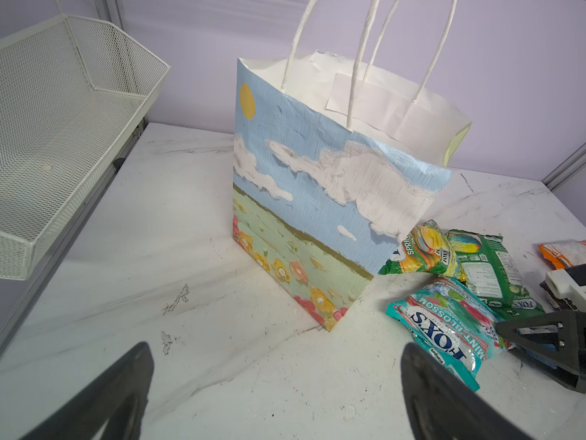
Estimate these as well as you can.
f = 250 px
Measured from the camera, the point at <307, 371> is 32.7 centimeters away.
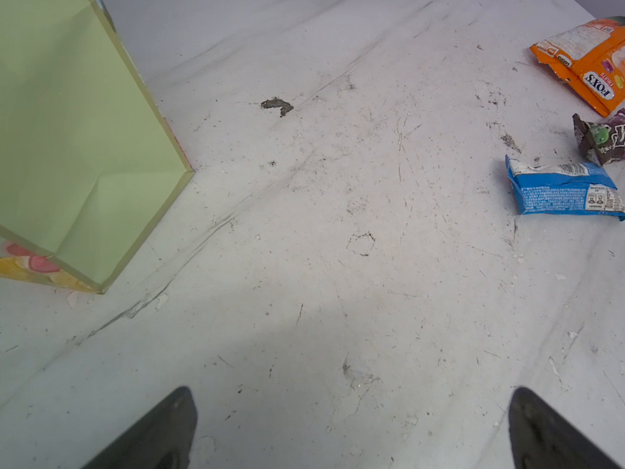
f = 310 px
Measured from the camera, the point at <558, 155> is 31.4 centimeters away.
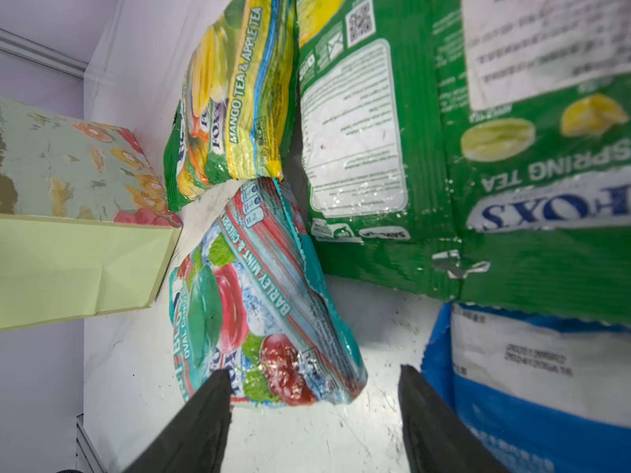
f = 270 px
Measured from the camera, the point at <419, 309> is 12.1 centimeters away.
